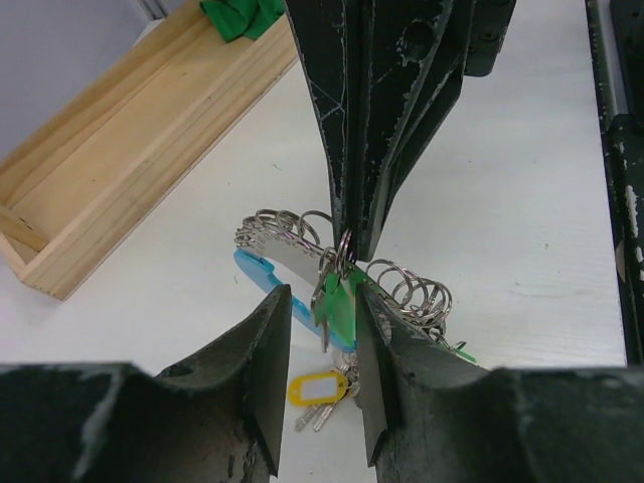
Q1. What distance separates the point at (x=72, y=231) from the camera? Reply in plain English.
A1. About 39.5 centimetres from the camera.

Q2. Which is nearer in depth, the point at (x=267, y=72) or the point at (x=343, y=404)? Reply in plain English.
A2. the point at (x=343, y=404)

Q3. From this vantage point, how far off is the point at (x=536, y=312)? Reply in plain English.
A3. Depth: 27.8 centimetres.

